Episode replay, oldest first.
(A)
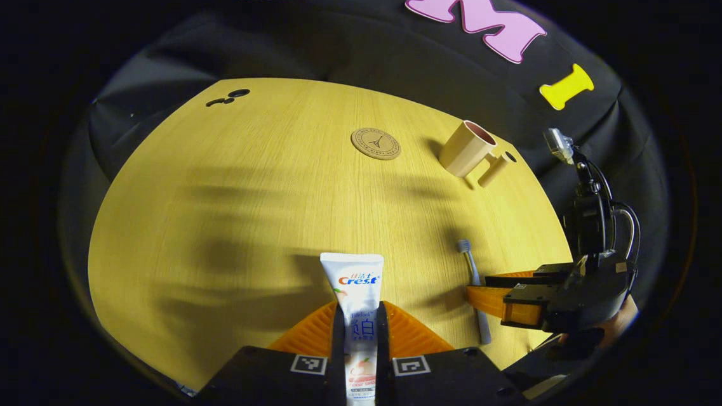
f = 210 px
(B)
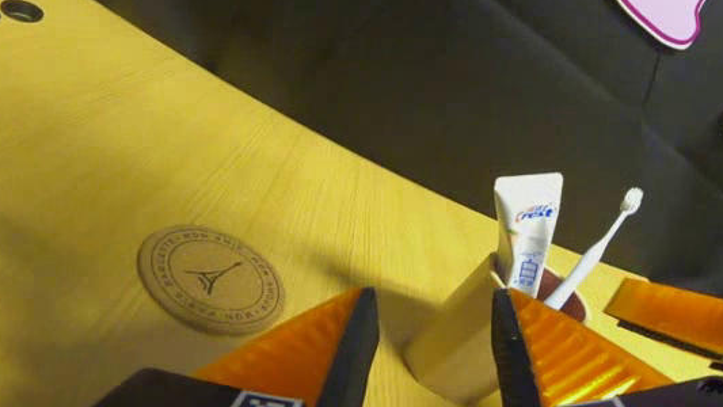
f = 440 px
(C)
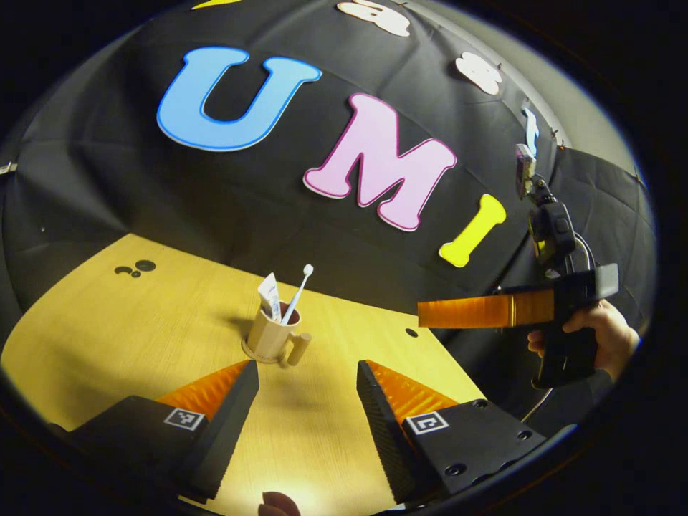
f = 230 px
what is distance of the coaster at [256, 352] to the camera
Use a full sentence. The coaster at [256, 352] has a depth from the camera of 14.2 inches.
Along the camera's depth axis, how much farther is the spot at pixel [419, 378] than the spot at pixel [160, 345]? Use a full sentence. How much farther the spot at pixel [419, 378] is than the spot at pixel [160, 345] from the camera: 10.3 inches.
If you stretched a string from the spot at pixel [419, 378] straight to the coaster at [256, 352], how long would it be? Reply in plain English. Straight-line distance, the spot at pixel [419, 378] to the coaster at [256, 352]: 17.0 inches.
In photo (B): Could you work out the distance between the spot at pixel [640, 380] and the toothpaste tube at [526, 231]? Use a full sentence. The segment joining the spot at pixel [640, 380] and the toothpaste tube at [526, 231] has a length of 6.0 inches.
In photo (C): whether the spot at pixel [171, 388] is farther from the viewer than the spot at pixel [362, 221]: No
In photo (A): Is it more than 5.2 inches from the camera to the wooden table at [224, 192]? Yes
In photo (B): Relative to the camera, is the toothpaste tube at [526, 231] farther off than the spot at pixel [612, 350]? Yes
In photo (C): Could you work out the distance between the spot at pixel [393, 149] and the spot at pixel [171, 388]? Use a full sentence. The vector from the spot at pixel [393, 149] to the spot at pixel [171, 388] has a length of 26.9 inches.
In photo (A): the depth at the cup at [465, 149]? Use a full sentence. The photo places the cup at [465, 149] at a depth of 12.4 inches.
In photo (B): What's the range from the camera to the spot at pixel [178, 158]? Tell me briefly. The depth of the spot at pixel [178, 158] is 12.8 inches.
